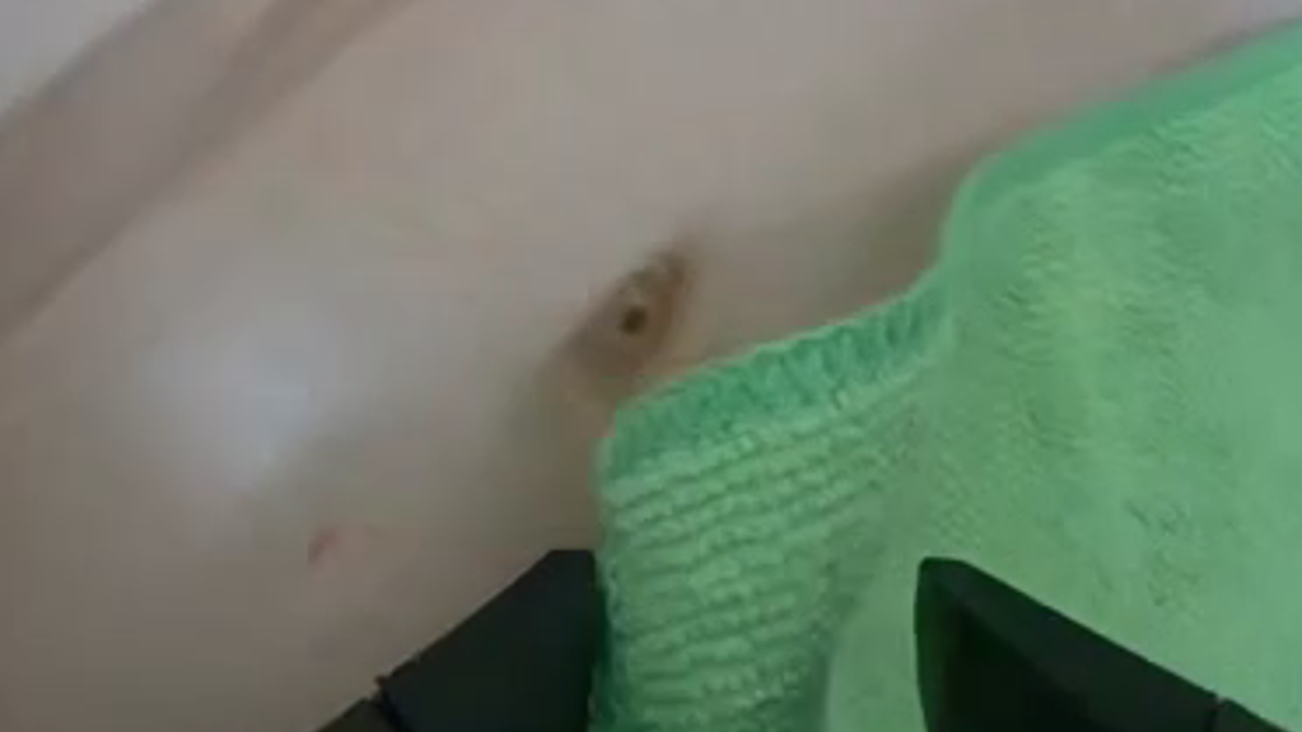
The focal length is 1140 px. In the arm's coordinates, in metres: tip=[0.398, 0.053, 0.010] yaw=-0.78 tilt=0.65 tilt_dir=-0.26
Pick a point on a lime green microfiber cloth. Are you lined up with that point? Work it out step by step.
Lime green microfiber cloth: at (1300, 383)
Spot straight below the gripper: (758, 604)
Offset right in the image ≈ 0.088 m
Offset up in the image ≈ 0.021 m
Image right, in the arm's axes = (cos(yaw), sin(yaw)) = (cos(-0.78), sin(-0.78)) = (0.711, -0.703)
Image up, in the arm's axes = (-sin(yaw), cos(yaw)) = (0.703, 0.711)
Move = offset right · image right + offset up · image up = 0.088 · (0.711, -0.703) + 0.021 · (0.703, 0.711) = (0.077, -0.047) m
New position = tip + move = (0.398, 0.053) + (0.077, -0.047) = (0.475, 0.006) m
Distance to move = √(0.077² + (-0.047)²) = 0.090 m
Lined up (within 0.02 m)? 0.090 ≥ 0.02, so no
